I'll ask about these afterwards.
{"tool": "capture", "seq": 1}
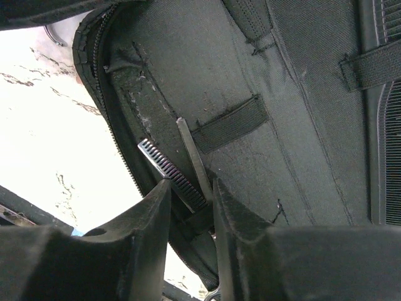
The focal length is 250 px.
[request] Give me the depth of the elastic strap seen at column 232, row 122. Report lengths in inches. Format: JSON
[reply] {"result_in": 5.6}
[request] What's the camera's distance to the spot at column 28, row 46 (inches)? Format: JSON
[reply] {"result_in": 5.3}
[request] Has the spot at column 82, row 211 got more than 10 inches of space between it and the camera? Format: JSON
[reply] {"result": false}
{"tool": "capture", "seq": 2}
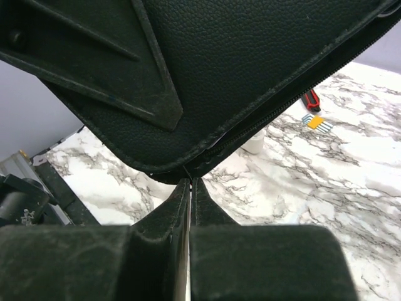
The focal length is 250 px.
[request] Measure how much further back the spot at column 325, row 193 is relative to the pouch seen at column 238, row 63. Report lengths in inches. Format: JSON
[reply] {"result_in": 11.4}
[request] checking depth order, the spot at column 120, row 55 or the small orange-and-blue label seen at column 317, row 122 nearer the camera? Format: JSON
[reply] {"result": "spot at column 120, row 55"}
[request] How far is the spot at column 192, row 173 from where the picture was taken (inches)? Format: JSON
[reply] {"result_in": 5.7}
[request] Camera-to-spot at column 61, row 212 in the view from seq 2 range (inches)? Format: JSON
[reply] {"result_in": 17.7}
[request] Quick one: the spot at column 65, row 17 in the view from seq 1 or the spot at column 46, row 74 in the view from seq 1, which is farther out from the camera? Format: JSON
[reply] {"result": "spot at column 46, row 74 in the view from seq 1"}
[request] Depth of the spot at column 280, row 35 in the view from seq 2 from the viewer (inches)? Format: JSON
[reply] {"result_in": 4.5}
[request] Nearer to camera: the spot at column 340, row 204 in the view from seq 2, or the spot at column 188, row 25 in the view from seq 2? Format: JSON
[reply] {"result": "spot at column 188, row 25 in the view from seq 2"}
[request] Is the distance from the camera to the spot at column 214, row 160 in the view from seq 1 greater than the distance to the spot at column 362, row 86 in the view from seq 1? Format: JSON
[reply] {"result": true}
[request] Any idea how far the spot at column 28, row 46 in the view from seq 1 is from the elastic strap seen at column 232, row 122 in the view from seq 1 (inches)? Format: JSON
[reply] {"result_in": 4.8}
